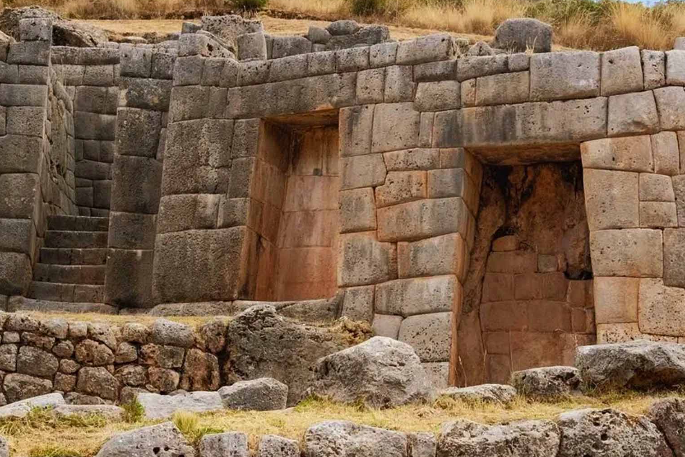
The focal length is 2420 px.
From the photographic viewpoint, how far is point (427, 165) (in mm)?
24201

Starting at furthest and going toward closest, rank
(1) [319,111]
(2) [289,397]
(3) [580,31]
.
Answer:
(3) [580,31]
(1) [319,111]
(2) [289,397]

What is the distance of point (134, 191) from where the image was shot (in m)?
27.7

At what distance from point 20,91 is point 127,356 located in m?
7.24

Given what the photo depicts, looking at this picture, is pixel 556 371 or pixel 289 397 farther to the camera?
pixel 289 397

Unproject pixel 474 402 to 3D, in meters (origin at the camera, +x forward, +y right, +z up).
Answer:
(15.66, 0.85, -1.13)

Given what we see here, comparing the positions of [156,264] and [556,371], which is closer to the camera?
[556,371]

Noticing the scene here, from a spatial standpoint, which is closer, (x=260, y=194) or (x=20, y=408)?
(x=20, y=408)

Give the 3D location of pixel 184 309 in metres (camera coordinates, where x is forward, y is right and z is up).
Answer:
(25.21, -1.65, -0.84)

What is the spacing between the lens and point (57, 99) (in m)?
30.1

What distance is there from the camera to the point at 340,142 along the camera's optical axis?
2537 cm

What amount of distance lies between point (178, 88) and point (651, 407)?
12.9 metres

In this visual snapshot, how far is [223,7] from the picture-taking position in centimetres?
4196

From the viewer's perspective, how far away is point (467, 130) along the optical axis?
2414 centimetres

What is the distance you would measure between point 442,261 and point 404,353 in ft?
24.4

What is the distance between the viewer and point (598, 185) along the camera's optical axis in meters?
23.2

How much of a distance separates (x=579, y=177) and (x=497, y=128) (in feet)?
4.05

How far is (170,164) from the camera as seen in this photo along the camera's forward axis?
26380mm

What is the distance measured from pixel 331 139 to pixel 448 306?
3965mm

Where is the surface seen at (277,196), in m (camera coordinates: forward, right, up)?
(26.36, -0.71, 0.35)

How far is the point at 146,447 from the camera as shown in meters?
13.4

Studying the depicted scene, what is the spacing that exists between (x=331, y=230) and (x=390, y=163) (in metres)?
1.74

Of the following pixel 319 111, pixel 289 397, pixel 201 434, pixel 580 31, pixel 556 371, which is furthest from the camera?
pixel 580 31
